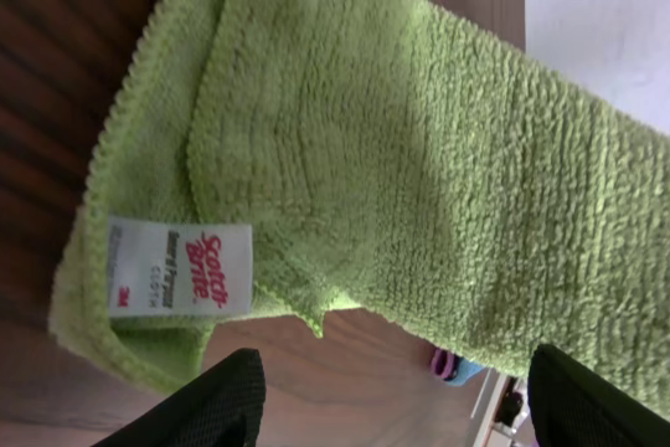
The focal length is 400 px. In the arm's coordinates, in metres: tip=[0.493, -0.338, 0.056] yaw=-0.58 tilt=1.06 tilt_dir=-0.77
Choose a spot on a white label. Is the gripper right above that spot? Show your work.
White label: at (180, 266)
Spot straight below the gripper: (255, 302)
Offset right in the image ≈ -0.014 m
Offset up in the image ≈ 0.021 m
Image right, in the arm's axes = (cos(yaw), sin(yaw)) = (cos(-0.58), sin(-0.58)) = (0.836, -0.548)
Image up, in the arm's axes = (-sin(yaw), cos(yaw)) = (0.548, 0.836)
Move = offset right × image right + offset up × image up = -0.014 × (0.836, -0.548) + 0.021 × (0.548, 0.836) = (0.000, 0.025) m
Goal = tip + move = (0.493, -0.338) + (0.000, 0.025) = (0.493, -0.313) m
Length of the move = √(0.000² + 0.025²) = 0.025 m
Lined up (within 0.02 m)? 0.025 ≥ 0.02, so no
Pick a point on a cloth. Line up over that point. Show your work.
Cloth: at (462, 200)
Spot straight below the gripper: (255, 302)
Offset right in the image ≈ 0.048 m
Offset up in the image ≈ 0.020 m
Image right, in the arm's axes = (cos(yaw), sin(yaw)) = (cos(-0.58), sin(-0.58)) = (0.836, -0.548)
Image up, in the arm's axes = (-sin(yaw), cos(yaw)) = (0.548, 0.836)
Move = offset right × image right + offset up × image up = 0.048 × (0.836, -0.548) + 0.020 × (0.548, 0.836) = (0.051, -0.010) m
Goal = tip + move = (0.493, -0.338) + (0.051, -0.010) = (0.544, -0.348) m
Length of the move = √(0.051² + (-0.010)²) = 0.052 m
Lined up before the move (within 0.02 m)? 0.052 ≥ 0.02, so no
